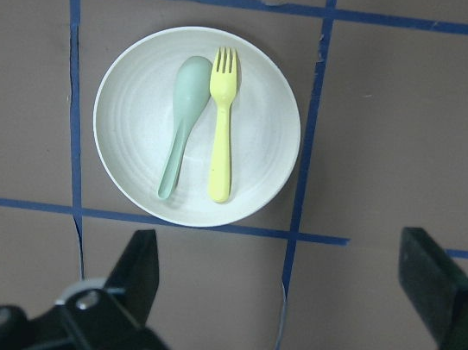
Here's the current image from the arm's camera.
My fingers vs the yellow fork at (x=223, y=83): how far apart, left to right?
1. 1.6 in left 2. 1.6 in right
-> 1
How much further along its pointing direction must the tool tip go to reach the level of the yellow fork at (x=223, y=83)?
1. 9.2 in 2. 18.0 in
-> 1
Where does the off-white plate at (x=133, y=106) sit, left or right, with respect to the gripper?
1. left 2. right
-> 1
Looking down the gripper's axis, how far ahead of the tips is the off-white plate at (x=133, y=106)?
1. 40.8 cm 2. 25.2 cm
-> 2
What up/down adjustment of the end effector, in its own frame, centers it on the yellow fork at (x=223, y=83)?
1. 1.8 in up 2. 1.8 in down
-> 1
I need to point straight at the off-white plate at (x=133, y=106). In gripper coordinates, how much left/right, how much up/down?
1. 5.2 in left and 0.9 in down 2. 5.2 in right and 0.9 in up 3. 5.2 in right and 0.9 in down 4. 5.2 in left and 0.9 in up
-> 4
